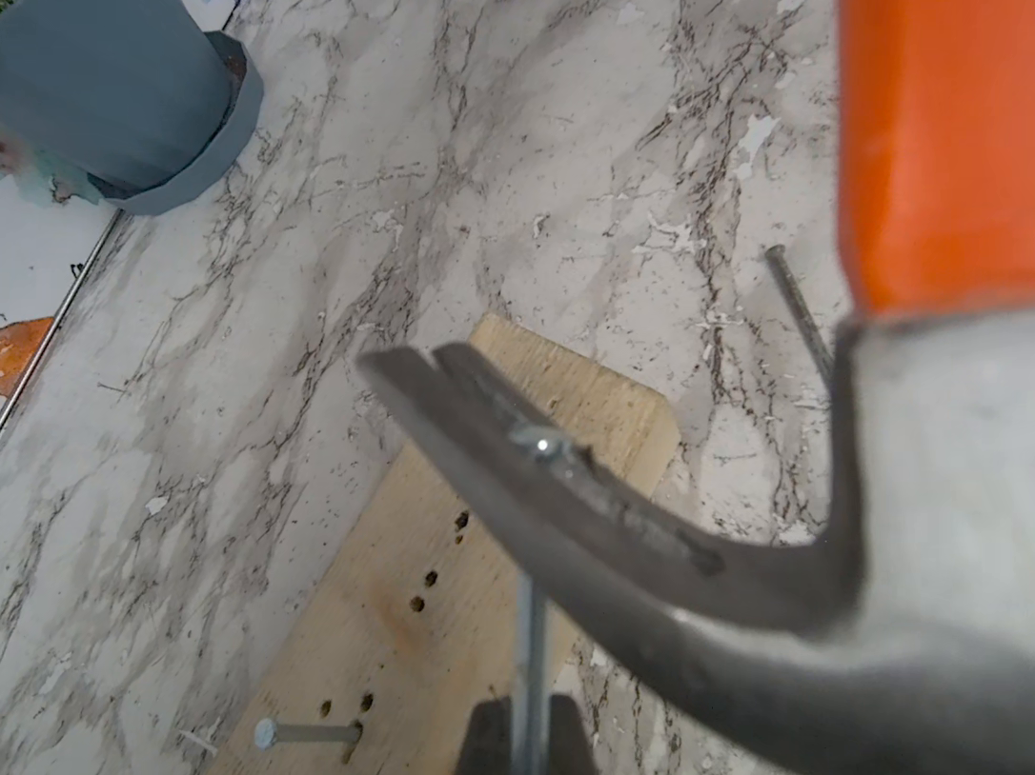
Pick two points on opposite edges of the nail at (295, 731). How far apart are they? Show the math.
Actual size ≈ 3.4 cm
Edges: (254, 734), (361, 727)
Apparent size = √((361 − 254)² + (734 − 727)²) = 107 px
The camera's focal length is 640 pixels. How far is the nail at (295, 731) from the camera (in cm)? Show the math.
Distance = focal length × actual size ÷ apparent size = 640 × 3.4 ÷ 107 = 20.3 cm
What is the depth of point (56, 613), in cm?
32.0
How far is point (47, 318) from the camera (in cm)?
44.6
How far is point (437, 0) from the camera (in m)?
0.41
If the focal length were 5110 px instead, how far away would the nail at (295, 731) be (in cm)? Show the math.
Distance = focal length × actual size ÷ apparent size = 5110 × 3.4 ÷ 107 = 162.4 cm
